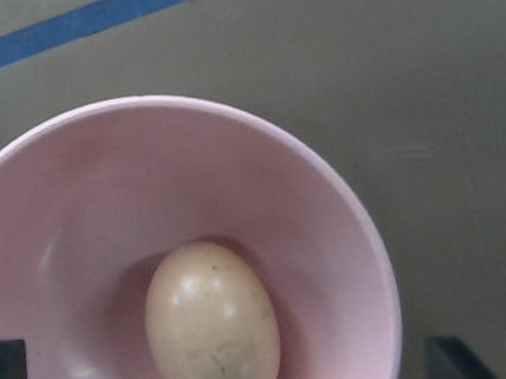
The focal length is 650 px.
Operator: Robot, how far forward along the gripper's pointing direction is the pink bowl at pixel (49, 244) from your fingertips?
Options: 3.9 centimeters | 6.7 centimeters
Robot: 6.7 centimeters
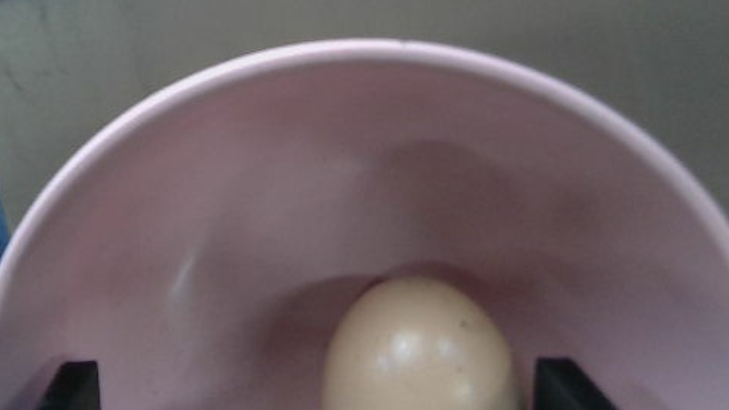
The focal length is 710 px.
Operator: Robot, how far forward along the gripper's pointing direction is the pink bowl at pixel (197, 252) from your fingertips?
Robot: 0.8 centimeters
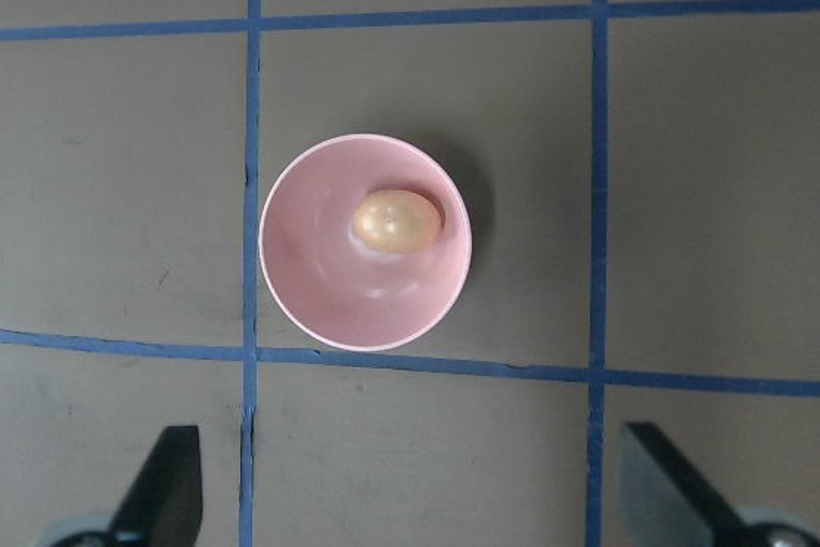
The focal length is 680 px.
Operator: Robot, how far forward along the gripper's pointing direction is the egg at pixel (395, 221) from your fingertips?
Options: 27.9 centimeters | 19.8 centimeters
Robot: 27.9 centimeters
